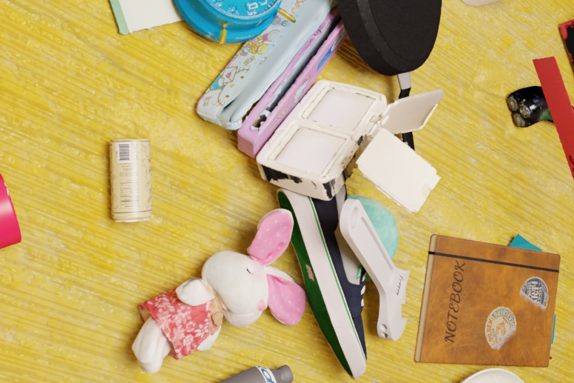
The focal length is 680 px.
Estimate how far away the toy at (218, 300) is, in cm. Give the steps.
Opposite edges: (132, 348), (304, 290)
Physical span across the view ≈ 18.4 cm
Span in pixels = √((304 - 132)² + (348 - 290)²) = 182 px
Depth = focal length · physical span / span in pixels = 680 · 18.4 / 182 = 68.7 cm
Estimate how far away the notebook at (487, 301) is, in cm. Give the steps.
Opposite edges: (423, 298), (555, 314)
Physical span across the view ≈ 18.3 cm
Span in pixels = √((555 - 423)² + (314 - 298)²) = 133 px
Depth = focal length · physical span / span in pixels = 680 · 18.3 / 133 = 93.6 cm
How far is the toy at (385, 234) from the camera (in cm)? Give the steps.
Opposite edges: (350, 194), (364, 280)
Physical span across the view ≈ 10.5 cm
Span in pixels = √((364 - 350)² + (280 - 194)²) = 87 px
Depth = focal length · physical span / span in pixels = 680 · 10.5 / 87 = 82.1 cm
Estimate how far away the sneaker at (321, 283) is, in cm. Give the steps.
Opposite edges: (308, 196), (362, 375)
Physical span across the view ≈ 20.7 cm
Span in pixels = √((362 - 308)² + (375 - 196)²) = 187 px
Depth = focal length · physical span / span in pixels = 680 · 20.7 / 187 = 75.3 cm
